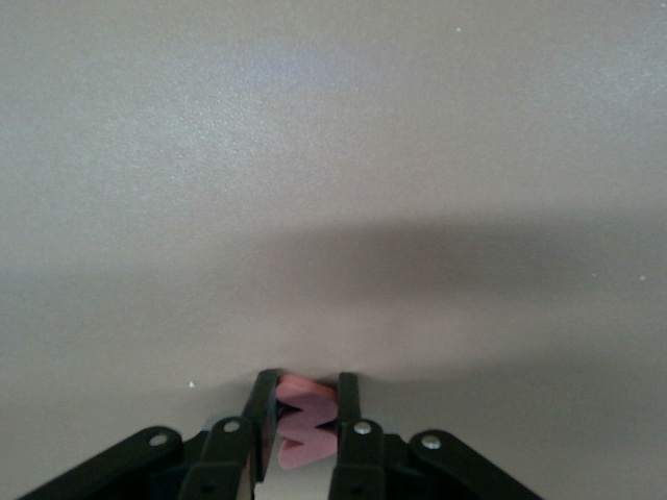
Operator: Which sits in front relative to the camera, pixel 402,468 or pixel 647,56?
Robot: pixel 402,468
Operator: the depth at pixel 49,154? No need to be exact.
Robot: roughly 15 centimeters
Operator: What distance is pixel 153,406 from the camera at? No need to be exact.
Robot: roughly 16 centimeters
